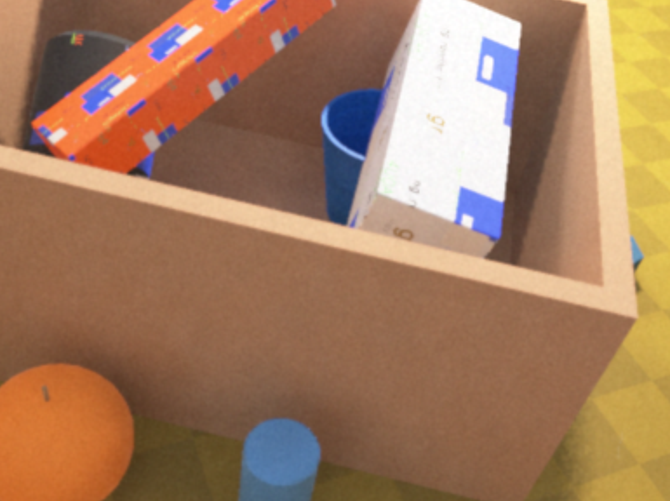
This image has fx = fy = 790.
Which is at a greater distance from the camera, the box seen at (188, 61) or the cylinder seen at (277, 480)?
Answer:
The box
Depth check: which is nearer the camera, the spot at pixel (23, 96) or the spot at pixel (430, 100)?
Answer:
The spot at pixel (430, 100)
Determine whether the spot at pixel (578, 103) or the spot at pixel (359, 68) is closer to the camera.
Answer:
The spot at pixel (578, 103)
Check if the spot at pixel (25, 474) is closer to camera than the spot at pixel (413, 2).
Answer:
Yes
